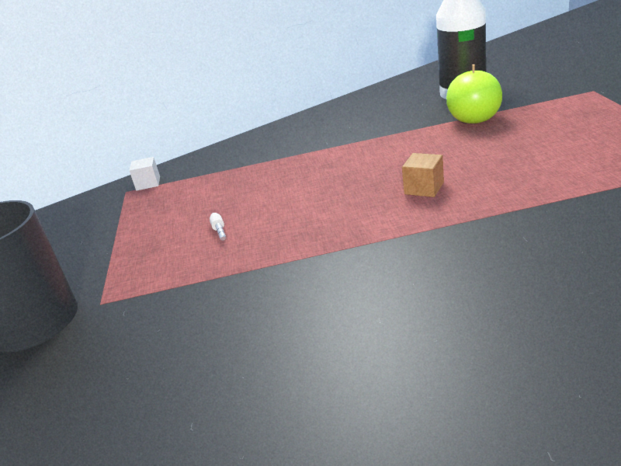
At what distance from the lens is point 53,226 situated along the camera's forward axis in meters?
0.698

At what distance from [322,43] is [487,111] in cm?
48.6

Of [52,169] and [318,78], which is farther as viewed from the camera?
[318,78]

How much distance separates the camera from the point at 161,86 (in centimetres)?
99.3

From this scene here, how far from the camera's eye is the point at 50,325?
51.5 centimetres

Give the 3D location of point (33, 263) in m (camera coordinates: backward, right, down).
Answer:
(-0.491, -0.225, 0.025)

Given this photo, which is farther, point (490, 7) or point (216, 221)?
point (490, 7)

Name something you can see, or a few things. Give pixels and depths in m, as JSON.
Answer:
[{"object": "plug", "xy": [217, 225], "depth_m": 0.617}, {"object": "block", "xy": [144, 173], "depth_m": 0.735}, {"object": "cube", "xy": [423, 175], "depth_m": 0.607}]

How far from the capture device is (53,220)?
71.0 centimetres

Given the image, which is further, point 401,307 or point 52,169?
point 52,169

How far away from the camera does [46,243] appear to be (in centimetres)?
51.1

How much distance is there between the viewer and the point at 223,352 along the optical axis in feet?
1.533

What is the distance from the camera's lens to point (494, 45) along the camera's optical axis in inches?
39.76

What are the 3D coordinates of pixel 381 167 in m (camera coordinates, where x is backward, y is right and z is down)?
(-0.692, 0.081, -0.075)

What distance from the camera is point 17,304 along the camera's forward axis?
1.607 feet

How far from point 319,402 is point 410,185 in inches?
11.19

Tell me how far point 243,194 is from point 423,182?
0.206 meters

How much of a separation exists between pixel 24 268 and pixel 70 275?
11.7cm
